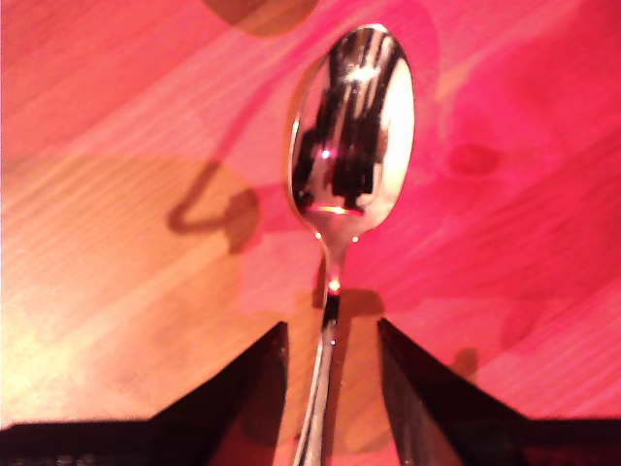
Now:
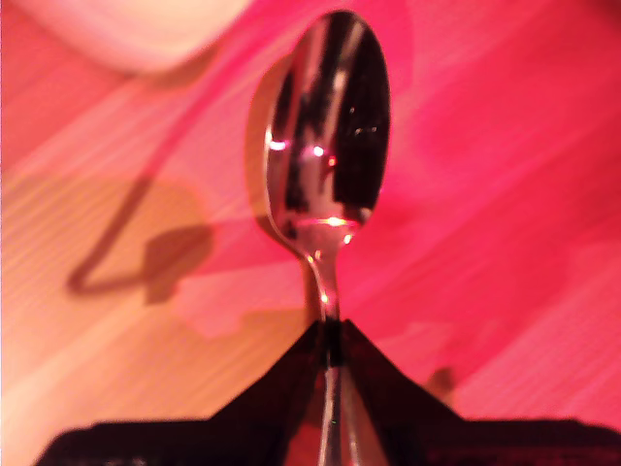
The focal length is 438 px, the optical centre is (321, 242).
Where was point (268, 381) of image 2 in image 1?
on the gripper
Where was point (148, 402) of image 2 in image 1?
[274, 289]
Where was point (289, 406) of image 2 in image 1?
on the gripper
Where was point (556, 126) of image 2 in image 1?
out of view
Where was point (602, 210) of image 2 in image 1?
out of view
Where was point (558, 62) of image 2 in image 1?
out of view
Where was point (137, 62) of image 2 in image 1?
out of view
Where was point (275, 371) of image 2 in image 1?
on the gripper
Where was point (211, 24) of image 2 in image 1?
out of view
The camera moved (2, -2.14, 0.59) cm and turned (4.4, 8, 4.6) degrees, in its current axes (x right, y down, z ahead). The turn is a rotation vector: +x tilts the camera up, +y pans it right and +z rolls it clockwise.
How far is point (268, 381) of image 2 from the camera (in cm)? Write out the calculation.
Same point in image 1: it moves with the camera, so can't triangulate
Estimated depth ≈ 9.5 cm
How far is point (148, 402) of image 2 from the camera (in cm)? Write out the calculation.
Same point in image 1: (274, 289)
Lens distortion: small
Corrected for the turn = (274, 289) rotated by (-4.4, -8, -4.6) degrees = (215, 331)
Disparity in y = 331 - 402 = -71 px
Pixels from centre = 331 - 242 = 89 px
Depth = (focal length × move down - pixels from centre × move ahead) / disparity = (438 × (-2.14) - 89 × 0.59) / (-71) = (-937.32 - 52.51) / (-71) = -989.83 / (-71) = 13.9 cm
